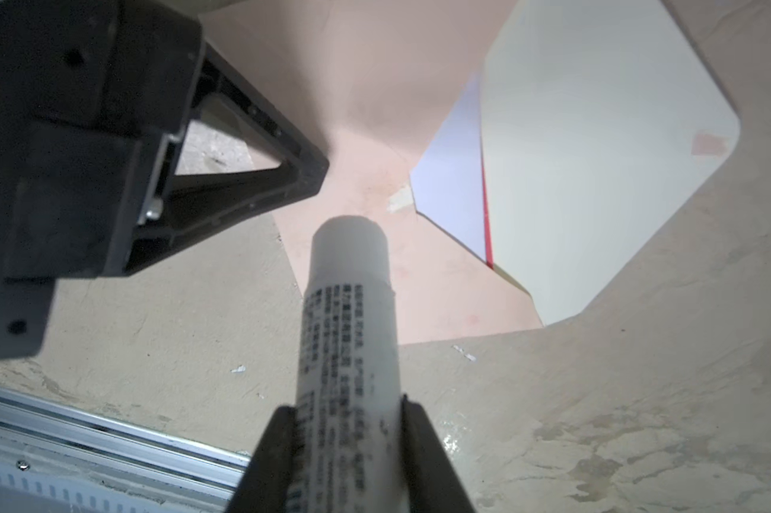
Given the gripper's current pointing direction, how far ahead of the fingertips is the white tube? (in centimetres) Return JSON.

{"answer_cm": 0.7}

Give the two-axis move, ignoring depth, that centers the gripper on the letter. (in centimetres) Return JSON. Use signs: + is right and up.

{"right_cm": 4.4, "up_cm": 2.6}

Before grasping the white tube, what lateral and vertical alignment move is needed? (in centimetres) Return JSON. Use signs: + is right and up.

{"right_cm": 0.1, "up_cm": 2.6}

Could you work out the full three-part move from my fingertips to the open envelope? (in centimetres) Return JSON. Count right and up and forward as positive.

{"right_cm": 1.6, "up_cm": 6.7, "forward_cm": 8.6}

